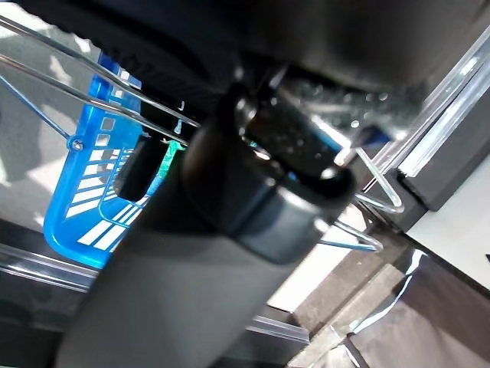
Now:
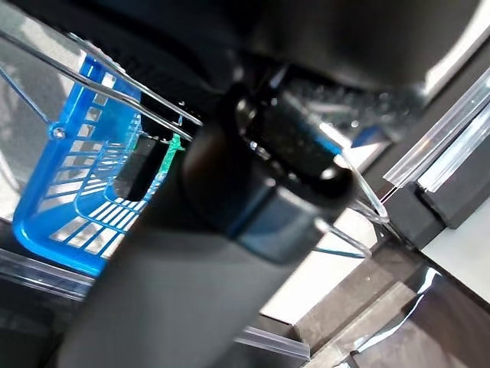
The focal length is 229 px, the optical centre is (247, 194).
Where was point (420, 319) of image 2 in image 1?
[410, 298]
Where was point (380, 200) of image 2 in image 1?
[366, 187]
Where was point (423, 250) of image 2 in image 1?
[408, 232]
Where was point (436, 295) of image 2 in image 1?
[424, 275]
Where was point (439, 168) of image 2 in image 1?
[417, 154]
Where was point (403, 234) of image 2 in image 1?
[389, 218]
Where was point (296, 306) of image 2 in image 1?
[294, 293]
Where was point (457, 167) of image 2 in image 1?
[434, 153]
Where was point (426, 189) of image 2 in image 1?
[406, 175]
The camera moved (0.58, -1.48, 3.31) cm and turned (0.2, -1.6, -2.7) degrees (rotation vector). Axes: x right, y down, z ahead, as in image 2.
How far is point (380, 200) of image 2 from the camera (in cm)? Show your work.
In image 1: (366, 187)
Lens distortion: small
With the camera's turn undone = (366, 187) rotated by (-0.2, 1.6, 2.7) degrees = (374, 194)
Shift in x = 374 - 380 = -6 px, too small to triangulate
Estimated depth ≈ 48.2 cm
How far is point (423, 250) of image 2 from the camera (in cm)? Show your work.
In image 1: (408, 232)
Lens distortion: small
With the camera's turn undone = (408, 232) rotated by (-0.2, 1.6, 2.7) degrees = (416, 241)
Shift in y = 241 - 250 = -9 px, too small to triangulate
Estimated depth ≈ 61.1 cm
